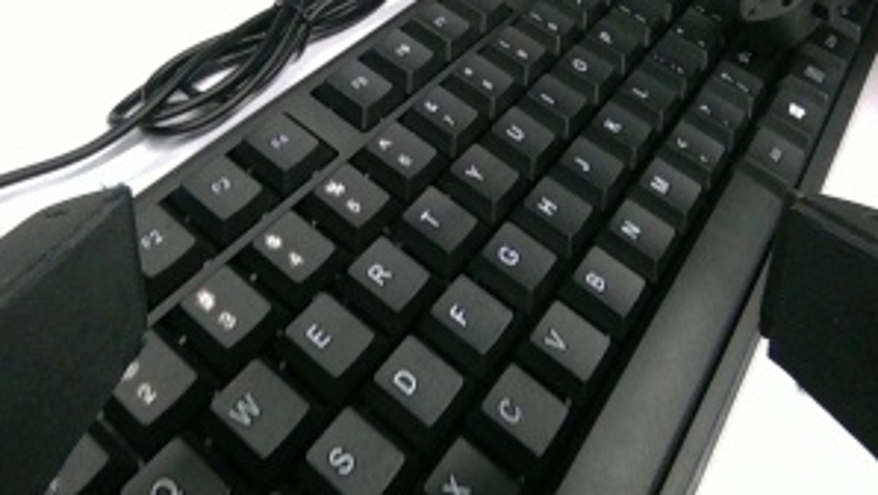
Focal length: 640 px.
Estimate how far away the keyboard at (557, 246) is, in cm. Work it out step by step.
Actual span ≈ 12.9 cm
Opposite edges: (252, 118), (743, 325)
Apparent span = √((743 - 252)² + (325 - 118)²) = 533 px
Depth = focal length · actual span / apparent span = 640 · 12.9 / 533 = 15.5 cm
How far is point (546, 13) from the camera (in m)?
0.204
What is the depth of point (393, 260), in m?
0.140
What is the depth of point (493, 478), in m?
0.116
